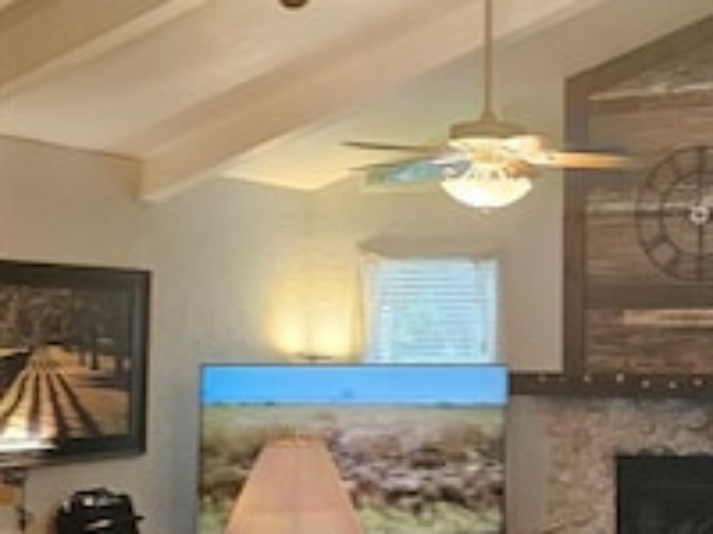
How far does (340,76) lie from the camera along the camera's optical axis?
6868 millimetres

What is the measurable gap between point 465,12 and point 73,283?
2.12 m

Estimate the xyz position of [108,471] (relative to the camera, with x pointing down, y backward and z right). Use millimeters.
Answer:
(954, -7273, -1141)

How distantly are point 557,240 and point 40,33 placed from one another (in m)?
3.36

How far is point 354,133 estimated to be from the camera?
7760mm

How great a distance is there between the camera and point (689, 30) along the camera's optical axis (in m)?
7.55

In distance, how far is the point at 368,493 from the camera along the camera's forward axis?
753cm

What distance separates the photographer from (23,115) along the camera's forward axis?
21.6 feet

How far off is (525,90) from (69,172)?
2.39m

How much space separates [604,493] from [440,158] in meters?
2.86

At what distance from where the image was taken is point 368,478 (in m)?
7.54

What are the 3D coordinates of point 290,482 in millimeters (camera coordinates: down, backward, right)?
(571, -4092, -170)

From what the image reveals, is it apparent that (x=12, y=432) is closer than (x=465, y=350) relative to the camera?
Yes

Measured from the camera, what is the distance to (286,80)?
6973mm

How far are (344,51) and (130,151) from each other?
1.24 m

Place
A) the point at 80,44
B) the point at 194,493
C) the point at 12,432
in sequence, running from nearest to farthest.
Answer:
1. the point at 80,44
2. the point at 12,432
3. the point at 194,493

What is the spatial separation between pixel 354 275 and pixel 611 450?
189 cm

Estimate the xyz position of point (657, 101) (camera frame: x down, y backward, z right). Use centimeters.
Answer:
(-84, -764, 152)

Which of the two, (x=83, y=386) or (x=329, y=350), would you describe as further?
(x=329, y=350)

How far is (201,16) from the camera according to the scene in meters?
6.09

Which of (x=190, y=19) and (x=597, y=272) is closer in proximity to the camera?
(x=190, y=19)

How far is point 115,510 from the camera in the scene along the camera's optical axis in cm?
686

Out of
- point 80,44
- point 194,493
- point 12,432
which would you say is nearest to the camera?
point 80,44
